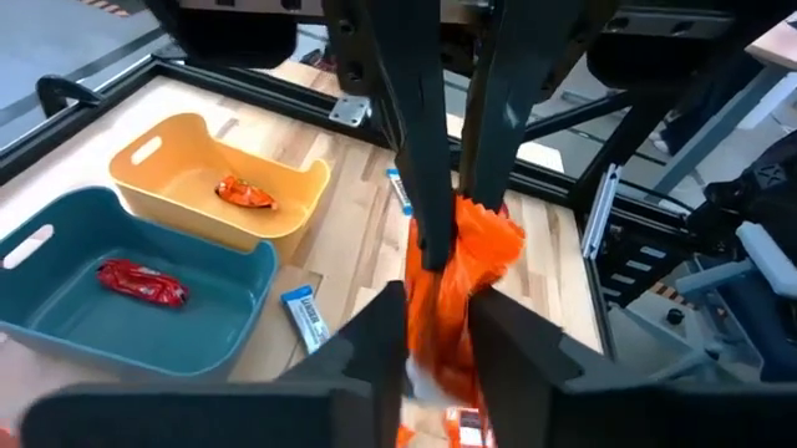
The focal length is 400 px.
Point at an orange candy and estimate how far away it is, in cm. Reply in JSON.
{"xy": [245, 192], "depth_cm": 49.3}
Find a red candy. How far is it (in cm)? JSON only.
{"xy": [141, 283], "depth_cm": 38.7}
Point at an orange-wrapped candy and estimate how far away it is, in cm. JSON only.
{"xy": [472, 264], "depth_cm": 9.9}
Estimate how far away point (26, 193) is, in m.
0.436
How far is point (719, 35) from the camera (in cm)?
12.5
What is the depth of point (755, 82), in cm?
192.0
